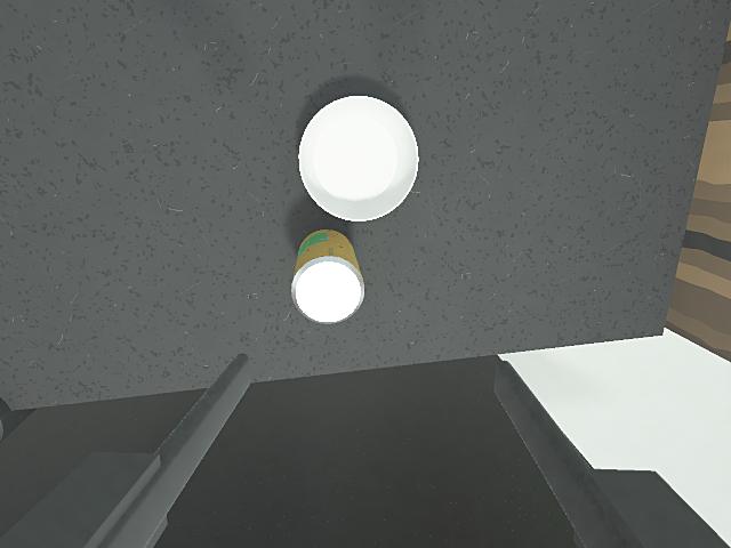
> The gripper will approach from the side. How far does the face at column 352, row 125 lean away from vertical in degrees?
90 degrees
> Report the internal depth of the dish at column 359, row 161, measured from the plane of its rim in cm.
4 cm
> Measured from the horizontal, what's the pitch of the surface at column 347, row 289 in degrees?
0 degrees
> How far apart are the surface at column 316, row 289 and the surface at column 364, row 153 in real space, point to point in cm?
17 cm
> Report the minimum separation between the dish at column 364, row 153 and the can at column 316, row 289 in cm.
2 cm
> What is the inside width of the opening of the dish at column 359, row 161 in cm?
12 cm
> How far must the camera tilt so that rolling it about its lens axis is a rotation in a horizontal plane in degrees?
20 degrees
